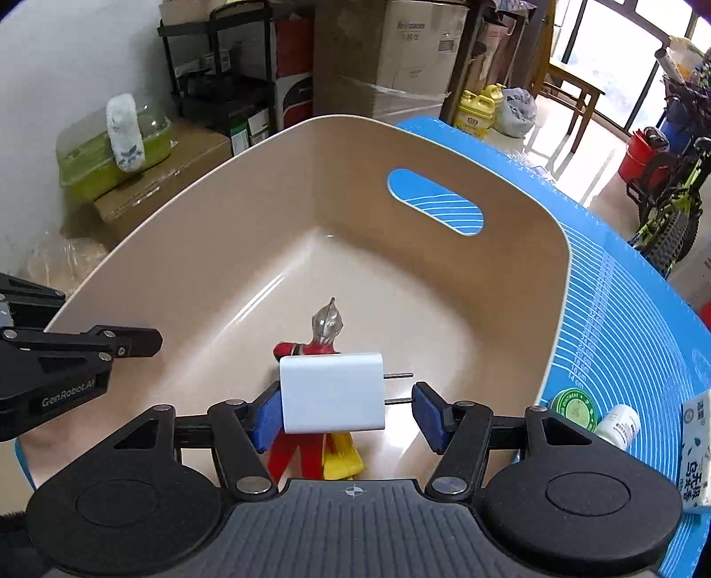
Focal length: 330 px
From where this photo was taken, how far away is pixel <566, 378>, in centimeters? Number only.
25.4
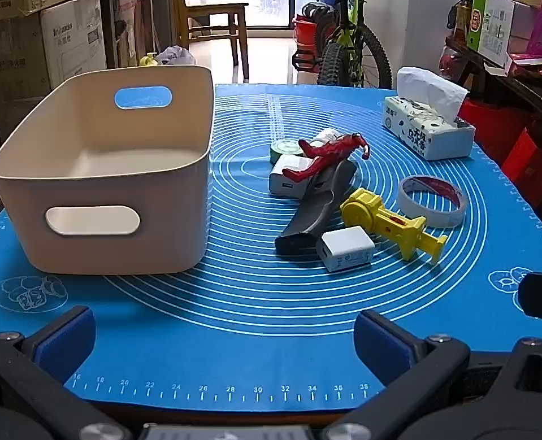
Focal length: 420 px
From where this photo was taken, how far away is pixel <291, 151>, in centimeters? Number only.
54.7
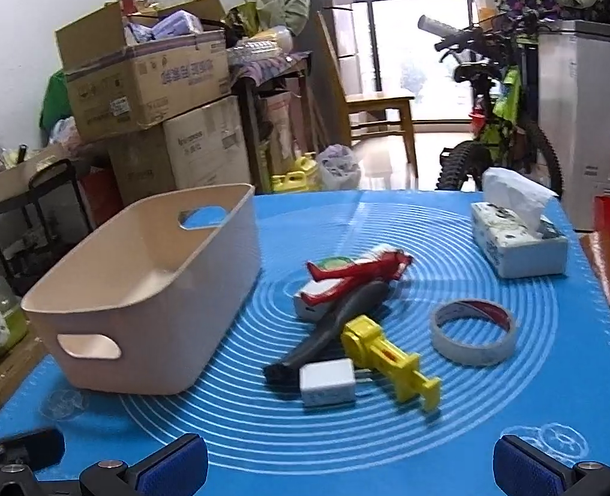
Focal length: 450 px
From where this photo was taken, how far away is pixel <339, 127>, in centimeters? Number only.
224.6
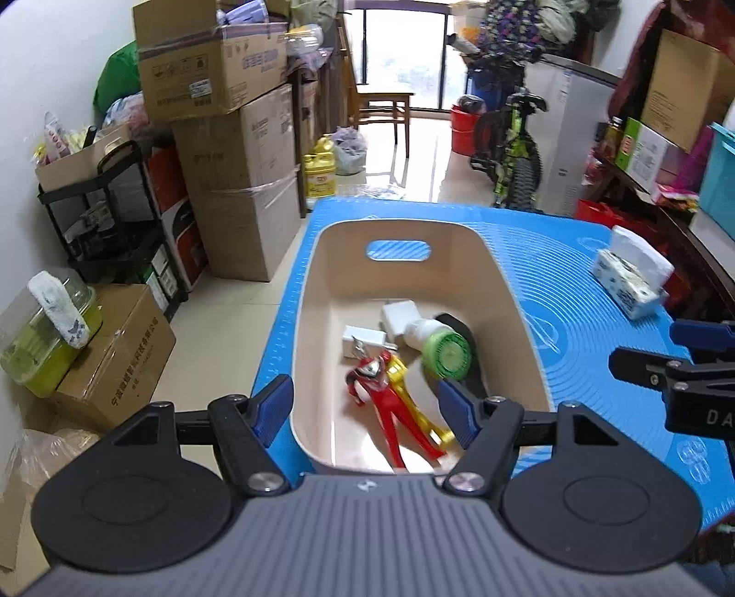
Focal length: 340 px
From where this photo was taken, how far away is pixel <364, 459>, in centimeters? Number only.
31.3
